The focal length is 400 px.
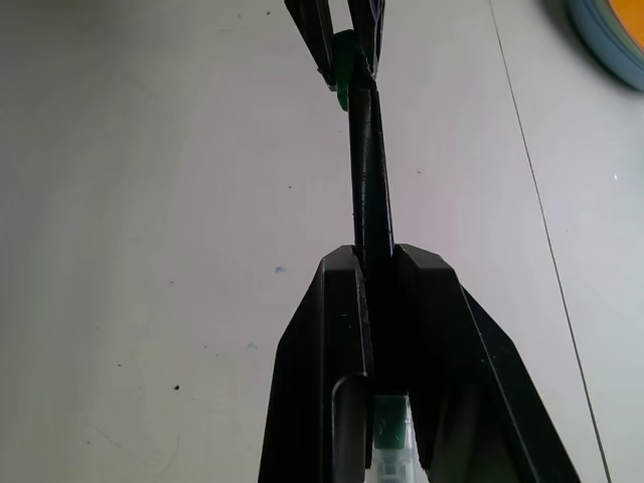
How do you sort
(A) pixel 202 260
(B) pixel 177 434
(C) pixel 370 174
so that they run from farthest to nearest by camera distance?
(A) pixel 202 260
(B) pixel 177 434
(C) pixel 370 174

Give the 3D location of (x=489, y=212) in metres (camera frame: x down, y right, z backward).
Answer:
(-0.020, 0.123, -0.282)

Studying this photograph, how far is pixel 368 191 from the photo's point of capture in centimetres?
9.5

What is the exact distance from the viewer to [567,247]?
301 mm

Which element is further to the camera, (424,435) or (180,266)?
(180,266)

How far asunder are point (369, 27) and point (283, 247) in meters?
0.119

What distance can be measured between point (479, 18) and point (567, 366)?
1.098 ft

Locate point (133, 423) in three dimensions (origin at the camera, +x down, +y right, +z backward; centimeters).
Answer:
(6.9, -7.0, -14.9)

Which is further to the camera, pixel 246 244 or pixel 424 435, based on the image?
pixel 246 244

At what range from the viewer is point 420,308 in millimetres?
69

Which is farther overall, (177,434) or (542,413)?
(177,434)

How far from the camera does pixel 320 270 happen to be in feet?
0.256

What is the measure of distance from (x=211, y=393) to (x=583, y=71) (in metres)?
0.464

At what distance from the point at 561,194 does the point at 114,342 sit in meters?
0.343

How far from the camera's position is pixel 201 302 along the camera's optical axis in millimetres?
178

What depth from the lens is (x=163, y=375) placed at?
0.160 m

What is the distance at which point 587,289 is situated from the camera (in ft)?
0.947

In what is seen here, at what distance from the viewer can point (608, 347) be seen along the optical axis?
0.270 metres

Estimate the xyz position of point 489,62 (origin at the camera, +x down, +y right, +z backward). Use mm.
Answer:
(-168, 162, -370)

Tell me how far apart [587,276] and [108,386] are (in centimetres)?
32.0

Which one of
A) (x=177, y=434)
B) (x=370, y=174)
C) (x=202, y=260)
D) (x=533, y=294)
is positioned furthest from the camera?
(x=533, y=294)

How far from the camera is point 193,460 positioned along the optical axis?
15.1 centimetres

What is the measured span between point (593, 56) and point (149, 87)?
424 mm
